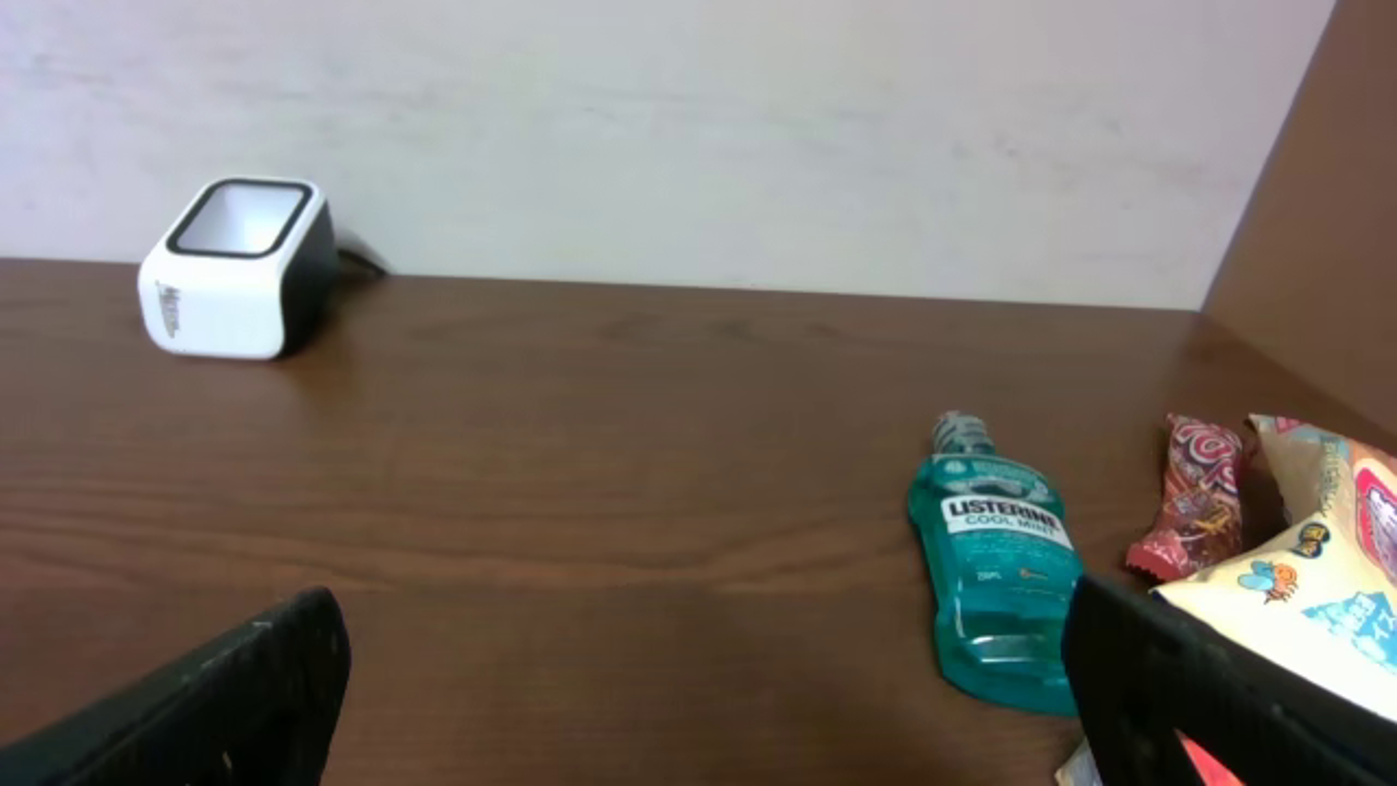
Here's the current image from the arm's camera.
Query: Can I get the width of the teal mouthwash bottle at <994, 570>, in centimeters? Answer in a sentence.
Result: For the teal mouthwash bottle at <994, 570>, the width is 6.7 cm.
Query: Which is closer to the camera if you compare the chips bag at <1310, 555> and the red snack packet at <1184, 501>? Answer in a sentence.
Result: Of the red snack packet at <1184, 501> and the chips bag at <1310, 555>, the one nearer the lens is the chips bag.
